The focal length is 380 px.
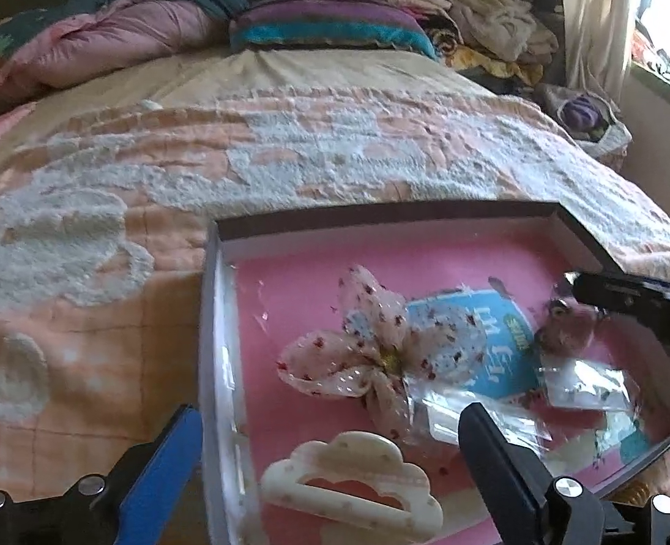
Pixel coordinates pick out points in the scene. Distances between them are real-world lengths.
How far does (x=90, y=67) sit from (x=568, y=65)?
6.250ft

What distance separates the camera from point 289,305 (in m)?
0.240

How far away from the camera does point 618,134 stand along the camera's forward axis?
111.7 cm

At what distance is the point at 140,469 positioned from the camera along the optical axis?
0.071 metres

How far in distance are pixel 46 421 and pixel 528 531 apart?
236mm

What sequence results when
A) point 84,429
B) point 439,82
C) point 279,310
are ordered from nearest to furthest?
point 84,429
point 279,310
point 439,82

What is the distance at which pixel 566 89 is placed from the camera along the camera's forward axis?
1292 mm

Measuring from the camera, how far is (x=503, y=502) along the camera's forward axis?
70 mm

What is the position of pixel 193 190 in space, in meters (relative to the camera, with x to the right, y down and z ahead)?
(-0.135, -0.082, 0.340)

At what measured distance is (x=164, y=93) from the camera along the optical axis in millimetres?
605

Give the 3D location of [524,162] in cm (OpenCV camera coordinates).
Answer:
(26.2, -15.9, 46.5)

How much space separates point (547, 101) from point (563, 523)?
1665mm

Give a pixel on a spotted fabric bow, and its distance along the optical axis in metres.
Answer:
[378,346], 0.186 metres

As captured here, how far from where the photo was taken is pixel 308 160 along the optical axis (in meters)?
0.392

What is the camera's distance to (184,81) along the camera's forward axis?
2.213 ft

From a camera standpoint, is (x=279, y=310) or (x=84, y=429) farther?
(x=279, y=310)

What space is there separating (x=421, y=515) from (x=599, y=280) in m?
0.149

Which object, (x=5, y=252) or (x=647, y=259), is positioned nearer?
(x=5, y=252)
